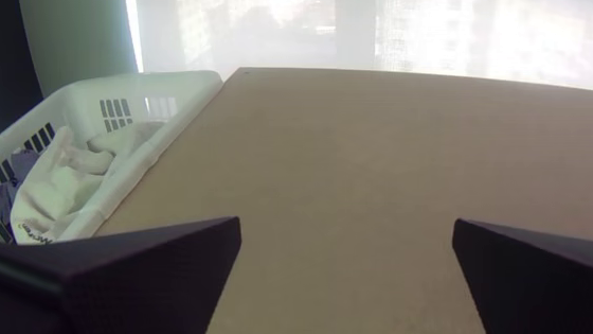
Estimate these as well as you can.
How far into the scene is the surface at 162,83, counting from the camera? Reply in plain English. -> The surface at 162,83 appears at a camera distance of 59.2 cm.
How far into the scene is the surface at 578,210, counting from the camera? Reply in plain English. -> The surface at 578,210 appears at a camera distance of 25.9 cm.
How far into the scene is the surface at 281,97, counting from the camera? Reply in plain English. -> The surface at 281,97 appears at a camera distance of 48.9 cm.
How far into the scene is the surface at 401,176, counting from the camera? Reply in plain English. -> The surface at 401,176 appears at a camera distance of 33.1 cm.
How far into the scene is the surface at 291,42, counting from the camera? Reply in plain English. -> The surface at 291,42 appears at a camera distance of 78.0 cm.
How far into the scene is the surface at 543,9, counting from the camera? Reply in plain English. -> The surface at 543,9 appears at a camera distance of 58.6 cm.
